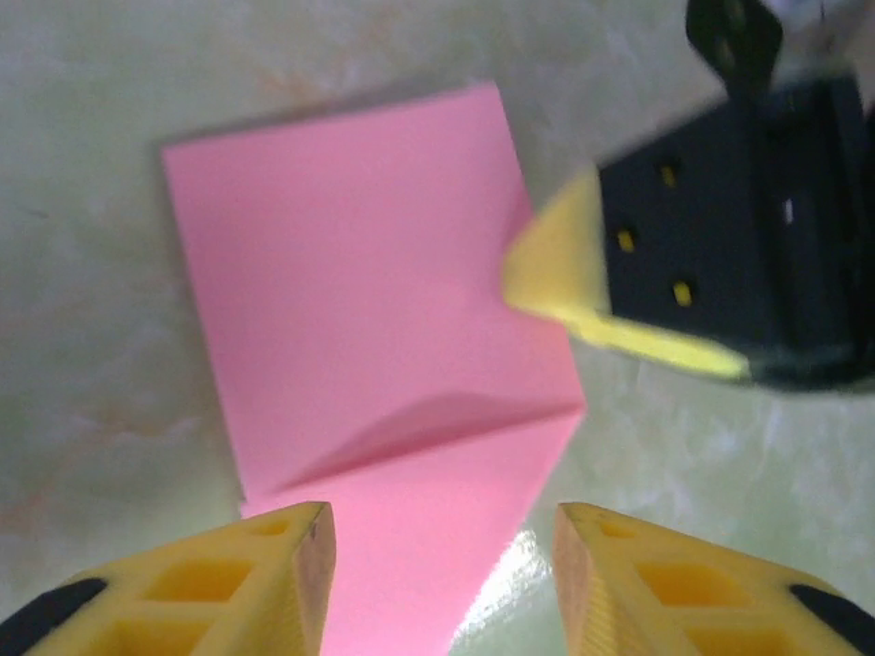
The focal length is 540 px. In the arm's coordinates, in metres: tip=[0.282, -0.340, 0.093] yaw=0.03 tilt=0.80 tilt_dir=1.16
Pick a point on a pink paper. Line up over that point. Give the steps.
Pink paper: at (387, 392)
Spot straight below the gripper: (353, 471)
Error right in the picture ~ 0.009 m
Error up in the picture ~ 0.023 m
Picture right, in the arm's axes = (cos(yaw), sin(yaw)) = (cos(0.03), sin(0.03)) = (1.000, 0.030)
Picture up, in the arm's axes = (-sin(yaw), cos(yaw)) = (-0.030, 1.000)
Move = error right * picture right + error up * picture up = 0.009 * (1.000, 0.030) + 0.023 * (-0.030, 1.000) = (0.008, 0.023) m
New position = tip + move = (0.282, -0.340) + (0.008, 0.023) = (0.290, -0.317) m
Distance to move = sqrt(0.008**2 + 0.023**2) = 0.024 m
Already lined up (within 0.02 m)? 0.024 >= 0.02, so no
